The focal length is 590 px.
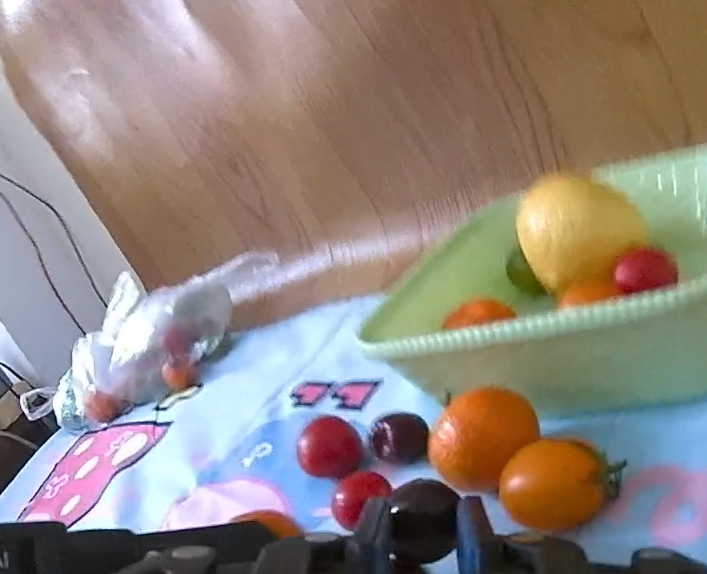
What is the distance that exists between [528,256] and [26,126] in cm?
73.5

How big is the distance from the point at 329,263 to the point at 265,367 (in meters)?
0.137

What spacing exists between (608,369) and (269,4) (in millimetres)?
388

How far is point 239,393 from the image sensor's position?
444 mm

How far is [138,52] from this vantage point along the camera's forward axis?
547 millimetres

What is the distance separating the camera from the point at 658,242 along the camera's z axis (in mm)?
303

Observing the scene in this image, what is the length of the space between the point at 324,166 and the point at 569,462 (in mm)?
393

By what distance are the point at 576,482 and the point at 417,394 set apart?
0.478ft

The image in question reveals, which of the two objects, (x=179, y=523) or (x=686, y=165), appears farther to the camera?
(x=179, y=523)

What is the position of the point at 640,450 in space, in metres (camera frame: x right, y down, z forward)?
(0.099, 0.055, 0.182)

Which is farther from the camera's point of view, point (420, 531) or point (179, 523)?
point (179, 523)

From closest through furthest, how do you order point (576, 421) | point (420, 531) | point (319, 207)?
point (420, 531), point (576, 421), point (319, 207)

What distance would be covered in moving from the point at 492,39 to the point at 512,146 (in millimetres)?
82

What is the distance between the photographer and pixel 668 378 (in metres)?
0.185

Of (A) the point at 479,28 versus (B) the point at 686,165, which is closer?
(B) the point at 686,165

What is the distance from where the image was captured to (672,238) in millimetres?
295

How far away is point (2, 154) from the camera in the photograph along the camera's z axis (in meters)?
0.781

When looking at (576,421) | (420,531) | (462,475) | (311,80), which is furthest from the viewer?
(311,80)

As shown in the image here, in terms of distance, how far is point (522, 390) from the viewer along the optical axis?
21.7cm

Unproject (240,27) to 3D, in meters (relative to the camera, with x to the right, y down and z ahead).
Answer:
(-0.099, -0.222, 0.468)

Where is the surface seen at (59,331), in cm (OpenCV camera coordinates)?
(-45.0, 5.3, 83.2)

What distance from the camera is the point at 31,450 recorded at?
30.31 inches

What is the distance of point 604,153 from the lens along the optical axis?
0.382 meters
